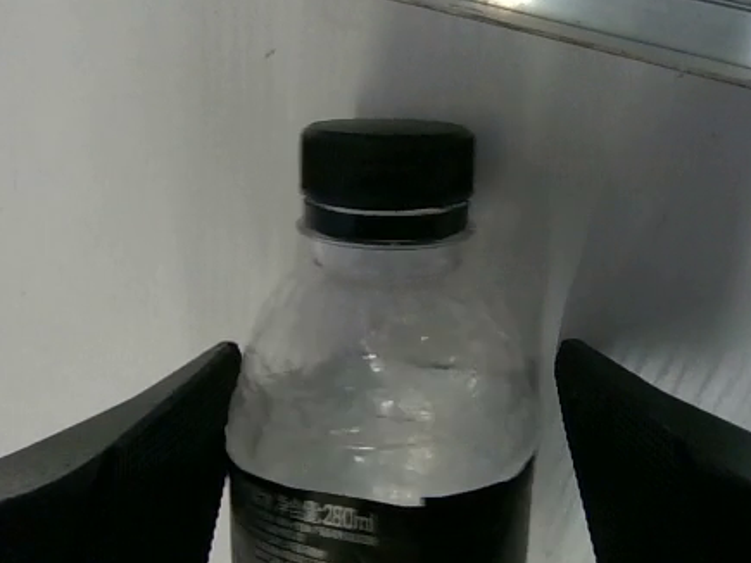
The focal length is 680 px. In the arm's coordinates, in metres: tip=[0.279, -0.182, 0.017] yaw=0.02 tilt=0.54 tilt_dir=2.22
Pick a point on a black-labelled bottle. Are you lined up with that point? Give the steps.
Black-labelled bottle: at (380, 432)
Going straight down, the gripper lands at: (401, 334)
Error right in the image ≈ 0.010 m (measured in the arm's xy plane; from this camera angle, the point appears left of the landing spot)
Error up in the image ≈ 0.006 m (measured in the arm's xy plane; from this camera angle, the point appears below the landing spot)
Image right, in the arm's axes = (cos(yaw), sin(yaw)) = (cos(0.02), sin(0.02)) = (1.000, 0.020)
Image up, in the arm's axes = (-sin(yaw), cos(yaw)) = (-0.020, 1.000)
Move = error right × image right + error up × image up = 0.010 × (1.000, 0.020) + 0.006 × (-0.020, 1.000) = (0.010, 0.006) m
New position = tip + move = (0.279, -0.182) + (0.010, 0.006) = (0.289, -0.176) m
Length of the move = √(0.010² + 0.006²) = 0.012 m
Lined up (within 0.02 m)? 0.012 < 0.02, so yes
